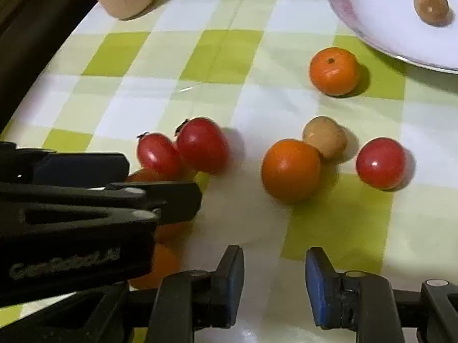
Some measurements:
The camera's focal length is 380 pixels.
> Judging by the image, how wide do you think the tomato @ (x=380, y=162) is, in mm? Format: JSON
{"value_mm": 29}
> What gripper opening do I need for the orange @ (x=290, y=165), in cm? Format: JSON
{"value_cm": 3.2}
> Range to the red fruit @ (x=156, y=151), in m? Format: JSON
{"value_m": 0.229}
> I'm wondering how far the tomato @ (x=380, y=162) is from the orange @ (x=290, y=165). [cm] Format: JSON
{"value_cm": 4.9}
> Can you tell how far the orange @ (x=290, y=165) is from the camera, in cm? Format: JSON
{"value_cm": 20.2}
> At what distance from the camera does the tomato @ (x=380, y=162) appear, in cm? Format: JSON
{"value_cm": 19.8}
